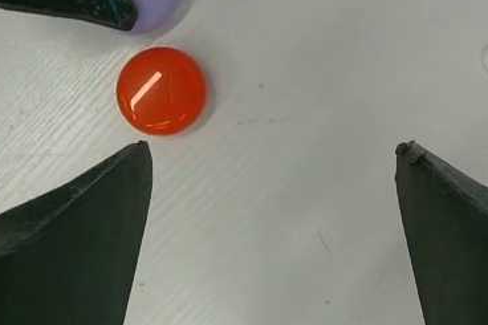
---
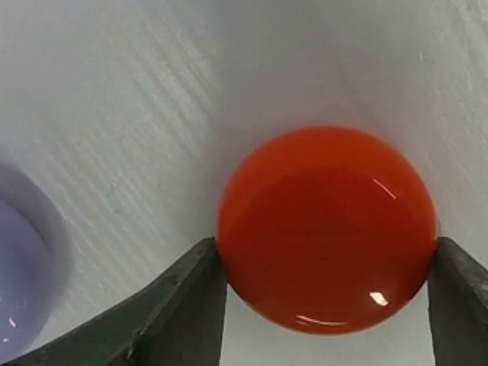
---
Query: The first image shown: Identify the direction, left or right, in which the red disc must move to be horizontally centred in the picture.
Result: right
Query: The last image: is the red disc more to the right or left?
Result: right
